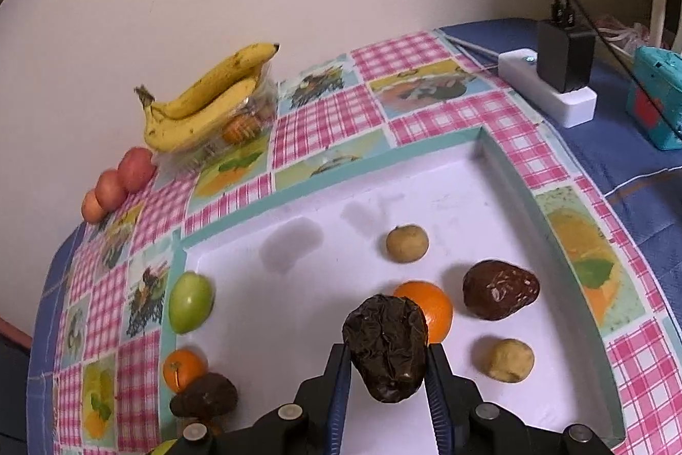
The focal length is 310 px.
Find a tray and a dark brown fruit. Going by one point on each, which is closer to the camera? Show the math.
Tray: at (289, 263), depth ≈ 23.3 cm
Dark brown fruit: at (497, 288), depth ≈ 15.5 cm
Compare the depths: 15.5 < 23.3
Answer: dark brown fruit
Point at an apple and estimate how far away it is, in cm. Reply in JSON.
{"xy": [193, 293], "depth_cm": 21.0}
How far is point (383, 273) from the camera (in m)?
0.209
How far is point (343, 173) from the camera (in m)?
0.231
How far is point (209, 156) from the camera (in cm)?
34.4
